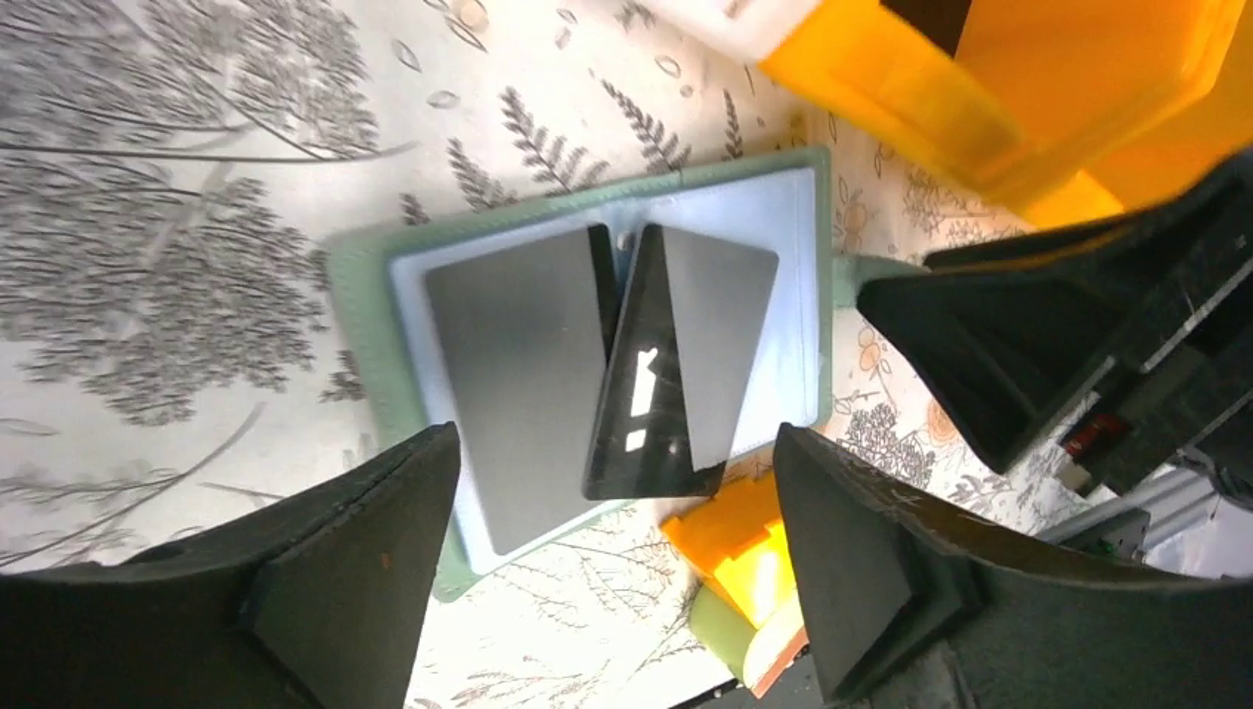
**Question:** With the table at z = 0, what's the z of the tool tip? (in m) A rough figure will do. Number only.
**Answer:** 0.05

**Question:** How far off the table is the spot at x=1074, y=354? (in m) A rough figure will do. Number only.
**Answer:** 0.09

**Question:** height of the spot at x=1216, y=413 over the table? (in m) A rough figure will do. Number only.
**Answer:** 0.12

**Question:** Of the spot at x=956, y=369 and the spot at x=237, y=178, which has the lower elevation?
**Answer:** spot at x=237, y=178

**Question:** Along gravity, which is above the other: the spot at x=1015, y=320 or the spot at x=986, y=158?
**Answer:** spot at x=1015, y=320

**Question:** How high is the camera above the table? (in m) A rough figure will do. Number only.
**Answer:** 0.16

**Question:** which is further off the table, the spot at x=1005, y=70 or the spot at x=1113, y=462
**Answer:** spot at x=1113, y=462

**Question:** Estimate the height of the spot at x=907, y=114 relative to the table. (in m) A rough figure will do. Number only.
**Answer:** 0.04

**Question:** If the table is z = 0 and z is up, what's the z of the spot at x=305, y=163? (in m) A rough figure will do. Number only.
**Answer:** 0.00

